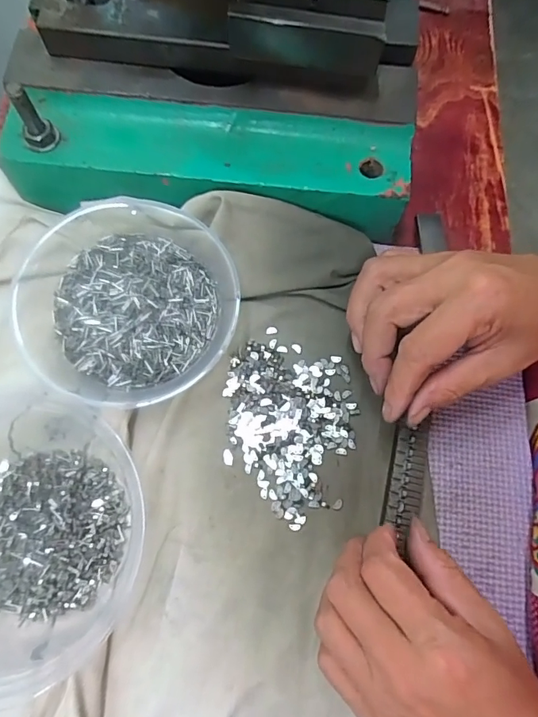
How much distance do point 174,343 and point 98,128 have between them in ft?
0.47

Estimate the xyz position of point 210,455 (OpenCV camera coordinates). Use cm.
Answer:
(-3.5, 5.8, 26.8)

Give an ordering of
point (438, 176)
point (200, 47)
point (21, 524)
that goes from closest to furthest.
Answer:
1. point (21, 524)
2. point (200, 47)
3. point (438, 176)

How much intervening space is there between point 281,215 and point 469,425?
0.18 meters

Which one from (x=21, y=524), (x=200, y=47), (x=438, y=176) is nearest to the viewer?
(x=21, y=524)

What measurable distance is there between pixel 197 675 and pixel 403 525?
0.435ft

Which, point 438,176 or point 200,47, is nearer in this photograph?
point 200,47

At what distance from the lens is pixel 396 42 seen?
298 millimetres

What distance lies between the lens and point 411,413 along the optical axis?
23.7cm

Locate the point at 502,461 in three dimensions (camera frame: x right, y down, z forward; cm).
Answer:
(14.3, 6.3, 27.5)

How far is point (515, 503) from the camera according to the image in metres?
0.27

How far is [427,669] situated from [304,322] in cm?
19.3

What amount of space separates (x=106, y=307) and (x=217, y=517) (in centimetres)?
13.8

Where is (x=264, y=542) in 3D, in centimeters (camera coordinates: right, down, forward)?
(-0.2, 10.3, 25.1)

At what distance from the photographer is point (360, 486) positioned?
263 millimetres

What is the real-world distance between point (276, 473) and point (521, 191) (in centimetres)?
135.4

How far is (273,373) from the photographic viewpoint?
0.28 metres

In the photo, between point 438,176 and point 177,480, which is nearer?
point 177,480

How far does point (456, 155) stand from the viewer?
359 mm

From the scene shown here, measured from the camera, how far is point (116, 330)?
0.27 meters

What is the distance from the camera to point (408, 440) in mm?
264

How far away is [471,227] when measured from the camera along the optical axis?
33.7cm

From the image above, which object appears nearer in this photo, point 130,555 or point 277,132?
point 130,555
